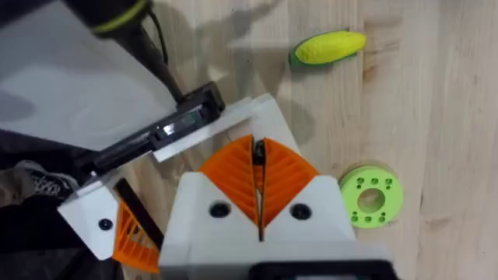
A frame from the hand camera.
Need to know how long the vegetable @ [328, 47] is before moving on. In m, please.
0.091 meters
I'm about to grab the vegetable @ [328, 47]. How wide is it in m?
0.037 meters
